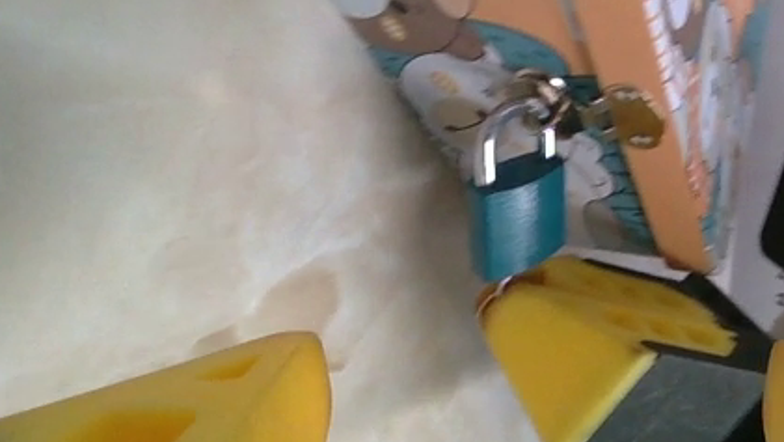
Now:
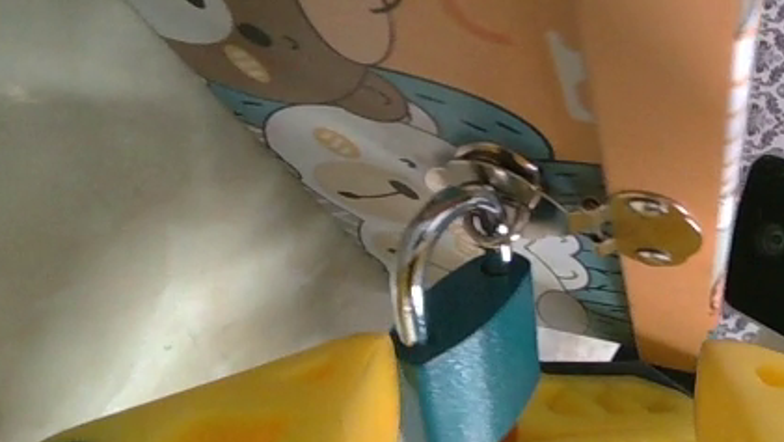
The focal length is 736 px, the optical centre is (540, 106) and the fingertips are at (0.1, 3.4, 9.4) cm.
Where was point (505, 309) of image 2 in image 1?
[545, 178]
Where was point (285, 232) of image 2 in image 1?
[410, 167]
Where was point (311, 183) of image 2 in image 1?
[427, 121]
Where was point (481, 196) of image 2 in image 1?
[532, 102]
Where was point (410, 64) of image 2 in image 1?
[483, 14]
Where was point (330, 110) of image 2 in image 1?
[440, 56]
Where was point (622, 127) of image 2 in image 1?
[601, 34]
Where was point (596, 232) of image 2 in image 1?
[603, 123]
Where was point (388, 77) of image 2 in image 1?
[471, 26]
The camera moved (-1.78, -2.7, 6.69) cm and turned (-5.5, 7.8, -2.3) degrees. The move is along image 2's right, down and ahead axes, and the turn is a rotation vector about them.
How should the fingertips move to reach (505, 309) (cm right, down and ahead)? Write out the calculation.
Same point in image 1: (545, 178)
Lens distortion: small
With the camera's turn undone = (545, 178) rotated by (5.5, -7.8, 2.3) degrees = (443, 105)
Disparity in y = 105 - 309 = -204 px
Pixels from centre = 105 - 106 = -1 px
Depth = (focal length * move down - pixels from centre * move ahead) / disparity = (736 * (-2.7) - (-1) * 6.69) / (-204) = (-1987.2 - (-6.69)) / (-204) = -1980.51 / (-204) = 9.7 cm
Right of the camera = (x - centre x) * depth / focal length = (505 - 540) * 9.7 / 736 = -0.5 cm
Down from the camera = (y - centre y) * depth / focal length = (309 - 106) * 9.7 / 736 = 2.7 cm
Offset = (right, down, depth) - fingertips = (-0.5, 2.7, 9.7) - (0.1, 3.4, 9.4) = (-0.6, -0.7, 0.3) cm
Between the fingers? maybe
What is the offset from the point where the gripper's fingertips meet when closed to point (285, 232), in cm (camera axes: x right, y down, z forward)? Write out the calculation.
Same point in image 1: (410, 167)
Lens distortion: small
With the camera's turn undone = (410, 167) rotated by (5.5, -7.8, 2.3) degrees = (303, 90)
Disparity in y = 90 - 232 = -142 px
Pixels from centre = 90 - 106 = -16 px
Depth = (focal length * move down - pixels from centre * move ahead) / disparity = (736 * (-2.7) - (-16) * 6.69) / (-142) = (-1987.2 - (-107.04)) / (-142) = -1880.16 / (-142) = 13.2 cm
Right of the camera = (x - centre x) * depth / focal length = (285 - 540) * 13.2 / 736 = -4.6 cm
Down from the camera = (y - centre y) * depth / focal length = (232 - 106) * 13.2 / 736 = 2.3 cm
Offset = (right, down, depth) - fingertips = (-4.6, 2.3, 13.2) - (0.1, 3.4, 9.4) = (-4.7, -1.1, 3.8) cm
Between the fingers? no
